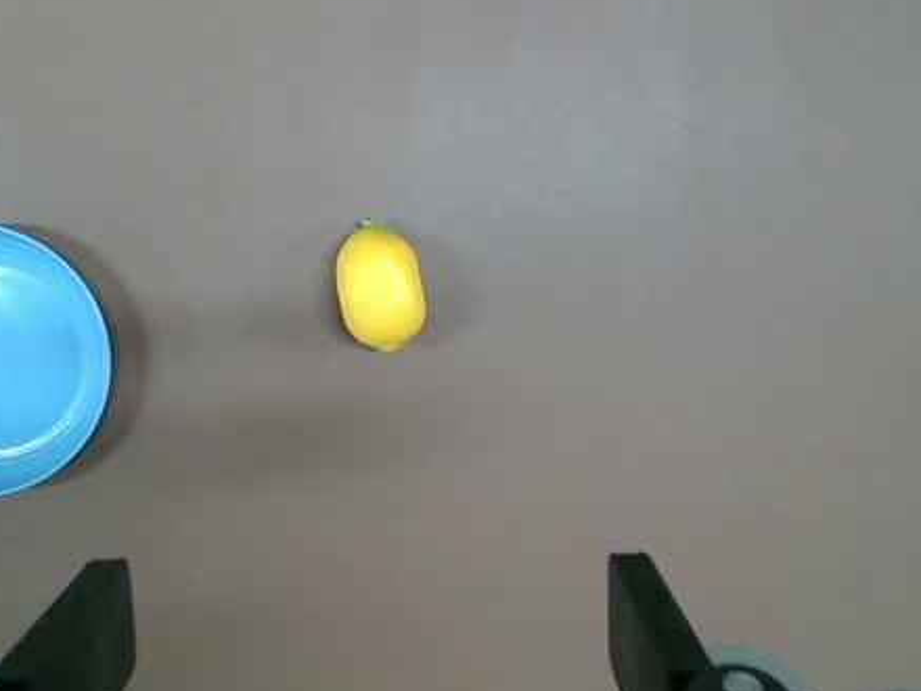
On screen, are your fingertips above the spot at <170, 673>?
yes
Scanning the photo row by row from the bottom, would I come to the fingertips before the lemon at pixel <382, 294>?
yes
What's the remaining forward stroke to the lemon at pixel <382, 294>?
37.6 cm
